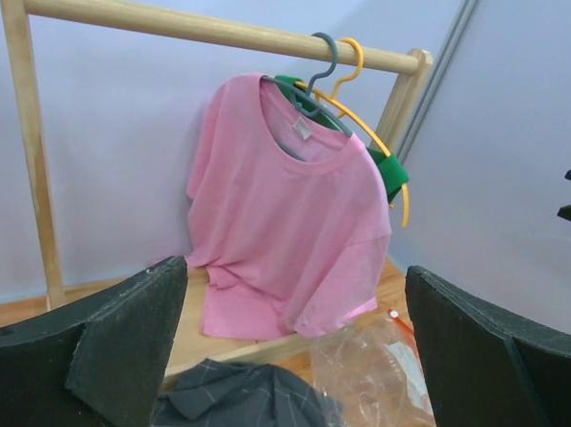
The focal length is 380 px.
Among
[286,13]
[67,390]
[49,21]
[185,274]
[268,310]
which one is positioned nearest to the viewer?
[67,390]

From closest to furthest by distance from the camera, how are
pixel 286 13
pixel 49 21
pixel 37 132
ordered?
pixel 37 132 < pixel 49 21 < pixel 286 13

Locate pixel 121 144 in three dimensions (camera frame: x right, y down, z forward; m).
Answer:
(-0.284, -0.120, 0.658)

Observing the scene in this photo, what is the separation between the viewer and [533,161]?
802mm

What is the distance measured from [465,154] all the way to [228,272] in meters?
0.649

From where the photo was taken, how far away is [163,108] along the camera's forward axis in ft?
2.156

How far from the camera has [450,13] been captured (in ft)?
2.833

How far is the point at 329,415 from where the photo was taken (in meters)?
0.667

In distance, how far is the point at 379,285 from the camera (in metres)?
1.000

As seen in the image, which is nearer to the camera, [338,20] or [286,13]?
[286,13]

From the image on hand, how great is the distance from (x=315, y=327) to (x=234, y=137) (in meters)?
0.349

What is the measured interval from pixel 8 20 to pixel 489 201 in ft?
3.080

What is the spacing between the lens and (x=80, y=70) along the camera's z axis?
21.96 inches

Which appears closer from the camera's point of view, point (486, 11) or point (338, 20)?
point (338, 20)

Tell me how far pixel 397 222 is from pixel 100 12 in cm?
96.1

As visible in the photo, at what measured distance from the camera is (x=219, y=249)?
0.791 metres

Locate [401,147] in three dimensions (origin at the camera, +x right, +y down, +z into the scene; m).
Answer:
(0.334, -0.191, 1.077)

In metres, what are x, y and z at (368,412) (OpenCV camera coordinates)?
(0.145, 0.347, 0.641)

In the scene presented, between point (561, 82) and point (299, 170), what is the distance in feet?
1.947

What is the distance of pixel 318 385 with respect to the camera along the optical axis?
0.713 m

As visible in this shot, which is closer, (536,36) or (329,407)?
(329,407)

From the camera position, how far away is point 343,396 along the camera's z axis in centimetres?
69.7

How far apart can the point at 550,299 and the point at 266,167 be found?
2.295 feet
